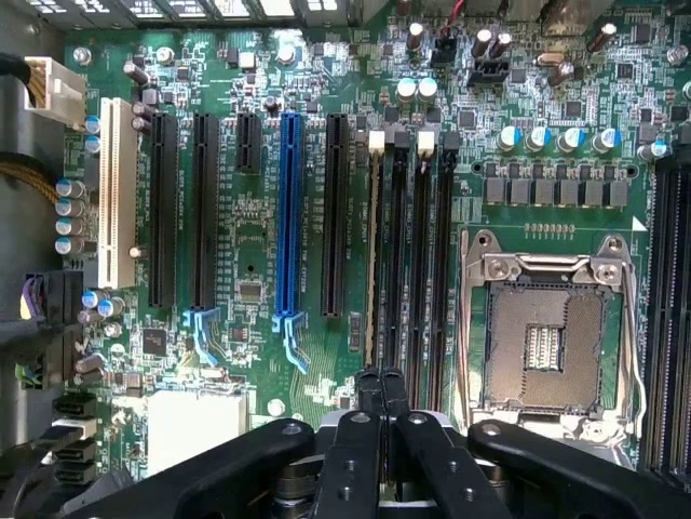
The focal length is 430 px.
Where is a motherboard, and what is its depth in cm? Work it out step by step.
Location: (414, 191)
Edge pixels: (56, 246), (651, 230)
Span in the image = sqrt((651 - 56)**2 + (246 - 230)**2) = 595 px
True span ~ 27.1 cm
Distance from the camera = focal length * true span / span in the image = 430 * 27.1 / 595 = 19.6 cm
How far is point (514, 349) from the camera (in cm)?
18.9
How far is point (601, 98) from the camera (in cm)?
18.4
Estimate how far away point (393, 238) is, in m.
0.191
